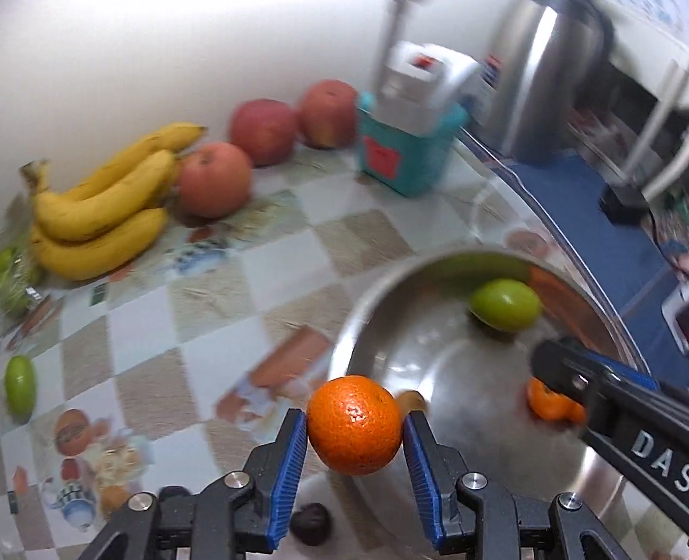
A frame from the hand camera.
**How long would a straight line from the point at (380, 209) to the tangerine seen at (354, 424) be? Round it.**
23 centimetres

**Length of the straight line joining the point at (471, 417) and the point at (229, 75)? Round it.**
42 centimetres

**Which would the camera see as farther away: the point at (308, 379) or the tangerine seen at (354, 424)?**
The point at (308, 379)

**Work out how far the point at (380, 209) is from the camera's viewpoint. Round it.**
30 centimetres

**How far does the point at (229, 75) lie from the point of view of this shot? Round it.**
31 centimetres

